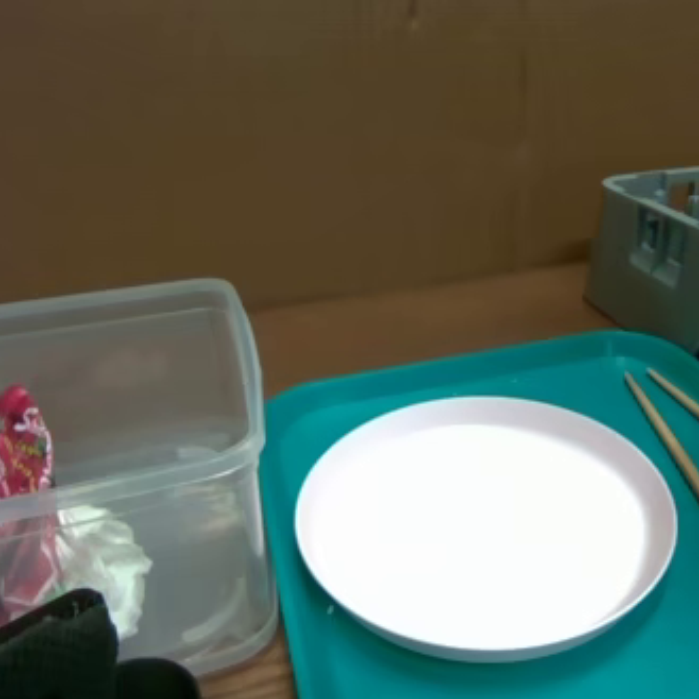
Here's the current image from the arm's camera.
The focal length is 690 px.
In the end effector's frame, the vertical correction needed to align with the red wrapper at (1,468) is 11.2 cm down.
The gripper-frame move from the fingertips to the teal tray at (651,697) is 8.1 cm to the right, 16.0 cm down and 12.0 cm forward.
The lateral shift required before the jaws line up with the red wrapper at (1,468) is 21.8 cm to the left.
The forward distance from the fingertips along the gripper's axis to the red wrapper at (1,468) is 21.0 cm.
